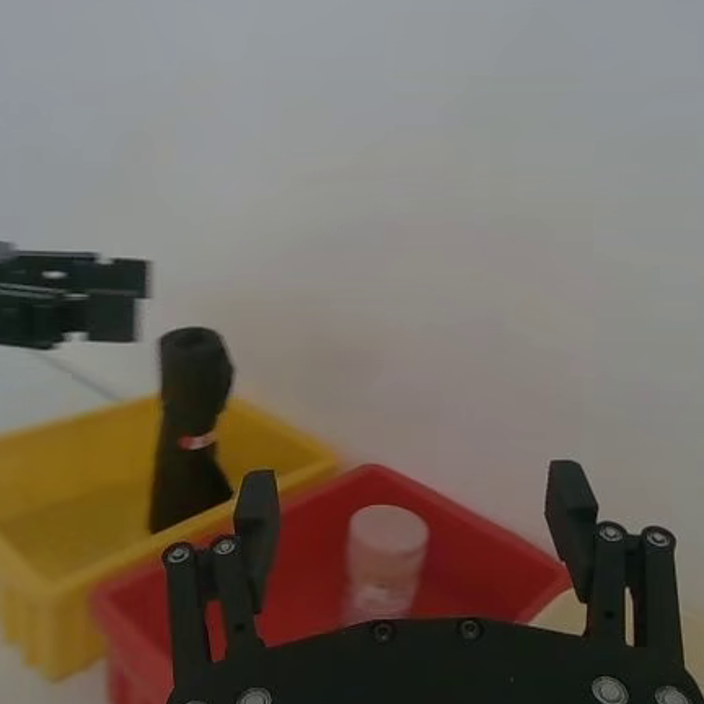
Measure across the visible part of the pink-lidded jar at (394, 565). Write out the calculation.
True size ≈ 4.6 cm
Edge pixels: (348, 563), (421, 567)
Size in pixels = √((421 − 348)² + (567 − 563)²) = 73 px
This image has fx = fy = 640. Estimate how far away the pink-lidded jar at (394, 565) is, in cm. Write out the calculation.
Depth = focal length × true size ÷ size in pixels = 640 × 4.6 ÷ 73 = 40.3 cm
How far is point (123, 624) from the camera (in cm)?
31.4
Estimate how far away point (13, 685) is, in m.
0.35
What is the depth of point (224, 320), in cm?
58.6
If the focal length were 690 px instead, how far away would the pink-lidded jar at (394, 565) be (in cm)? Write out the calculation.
Depth = focal length × true size ÷ size in pixels = 690 × 4.6 ÷ 73 = 43.5 cm
